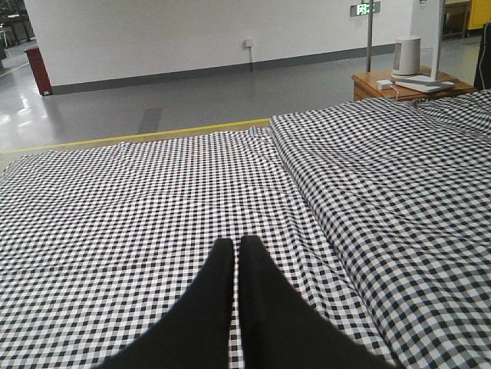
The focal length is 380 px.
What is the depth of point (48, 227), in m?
0.996
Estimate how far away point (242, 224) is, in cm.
91.0
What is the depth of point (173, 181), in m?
1.153
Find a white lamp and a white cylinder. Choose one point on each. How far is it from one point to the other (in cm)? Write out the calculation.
White lamp: at (423, 84), depth ~ 171.0 cm
White cylinder: at (408, 46), depth ~ 179.8 cm
Difference in the image plane ~ 19.9 cm
Depth difference = 179.8 - 171.0 = 8.8 cm
Total distance = sqrt(difference in the image plane**2 + depth difference**2) = sqrt(19.9**2 + 8.8**2) = 21.8 cm
